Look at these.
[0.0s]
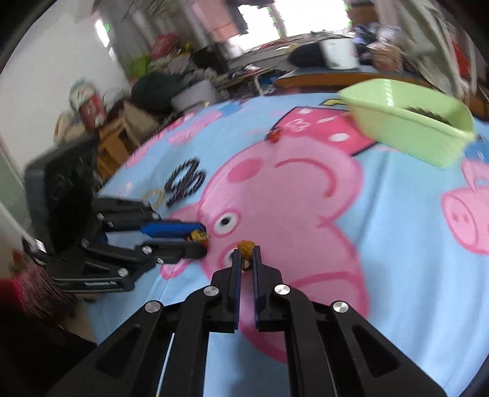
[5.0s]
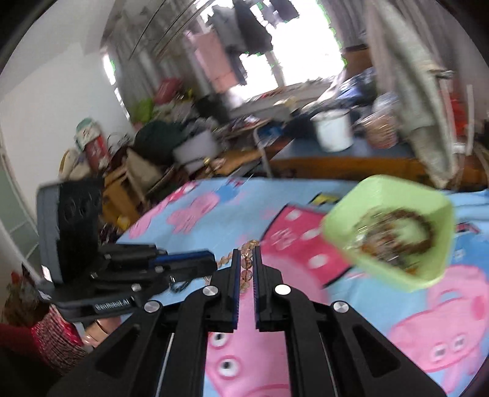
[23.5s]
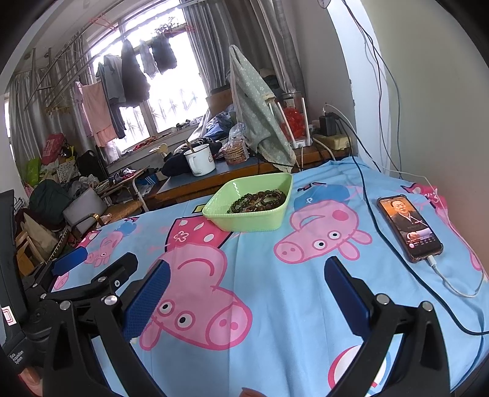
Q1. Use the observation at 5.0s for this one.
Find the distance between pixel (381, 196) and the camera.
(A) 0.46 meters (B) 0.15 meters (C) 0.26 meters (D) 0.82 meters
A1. (C) 0.26 meters

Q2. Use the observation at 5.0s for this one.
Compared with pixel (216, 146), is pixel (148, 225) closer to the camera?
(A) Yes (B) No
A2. (A) Yes

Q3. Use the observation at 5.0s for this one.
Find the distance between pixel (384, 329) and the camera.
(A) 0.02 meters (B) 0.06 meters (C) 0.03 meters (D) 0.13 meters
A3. (D) 0.13 meters

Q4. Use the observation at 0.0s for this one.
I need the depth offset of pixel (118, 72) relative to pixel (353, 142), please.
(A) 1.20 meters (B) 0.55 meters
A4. (A) 1.20 meters

